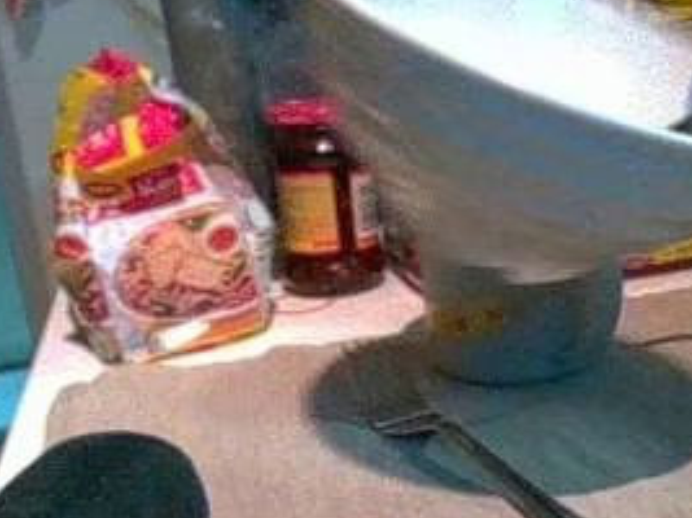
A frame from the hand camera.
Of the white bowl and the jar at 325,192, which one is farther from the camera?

jar

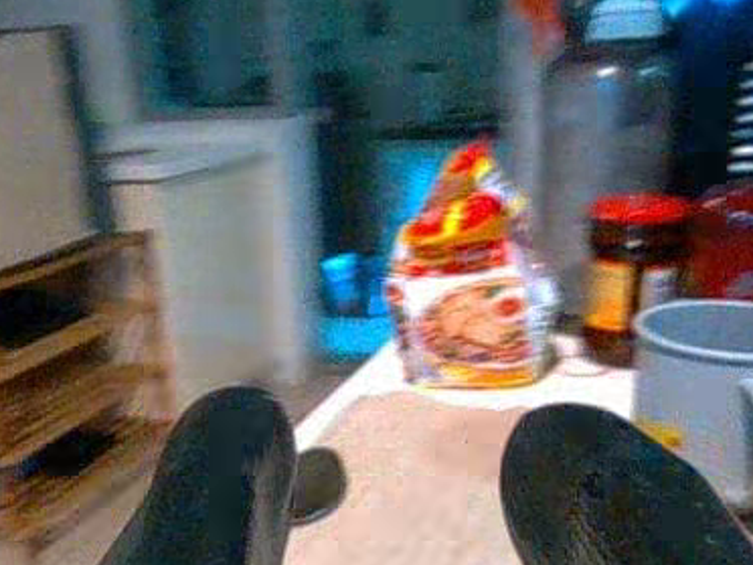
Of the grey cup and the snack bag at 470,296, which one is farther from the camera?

snack bag

